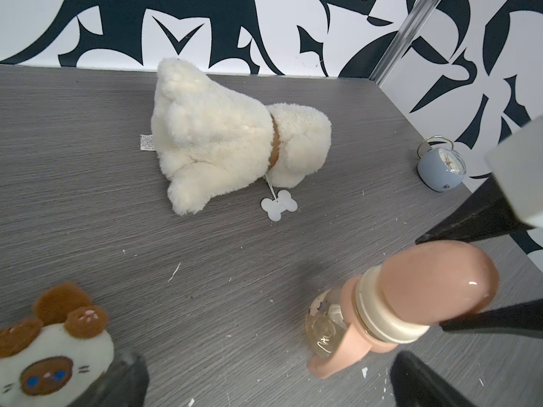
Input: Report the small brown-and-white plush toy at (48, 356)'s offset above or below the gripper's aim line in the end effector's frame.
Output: Down by 7.3 cm
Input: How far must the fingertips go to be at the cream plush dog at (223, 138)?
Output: ~23.3 cm
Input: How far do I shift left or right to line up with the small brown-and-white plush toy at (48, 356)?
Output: Left by 15.2 cm
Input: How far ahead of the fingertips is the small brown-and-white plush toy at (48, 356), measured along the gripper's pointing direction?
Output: ~5.9 cm
